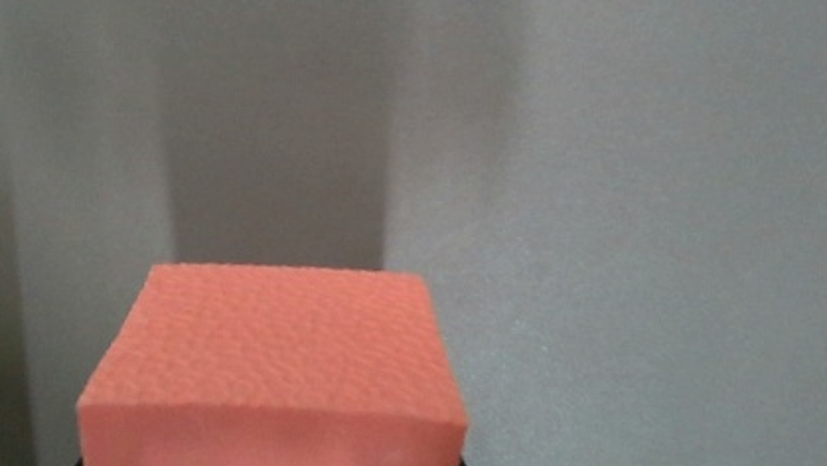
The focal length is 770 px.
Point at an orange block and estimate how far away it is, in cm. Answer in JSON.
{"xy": [271, 411], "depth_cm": 11.4}
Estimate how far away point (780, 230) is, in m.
0.212
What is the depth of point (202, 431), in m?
0.115
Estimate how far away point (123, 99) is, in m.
0.226
